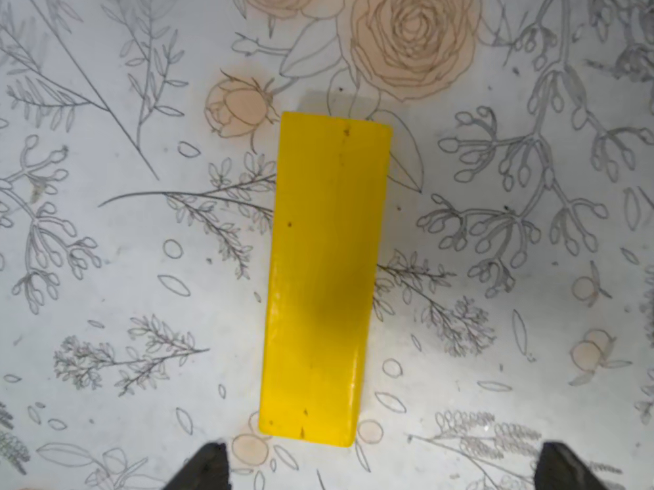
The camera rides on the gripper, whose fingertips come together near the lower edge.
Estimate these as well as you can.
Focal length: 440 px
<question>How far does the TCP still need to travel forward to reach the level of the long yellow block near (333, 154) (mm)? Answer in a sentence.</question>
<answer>Projected onto the approach axis, the distance from the fingertips to the long yellow block comes to 51mm.</answer>
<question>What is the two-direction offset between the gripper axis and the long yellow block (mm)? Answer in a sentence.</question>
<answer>The lateral and vertical move bringing the gripper in line with the long yellow block is 14mm left and 48mm up.</answer>
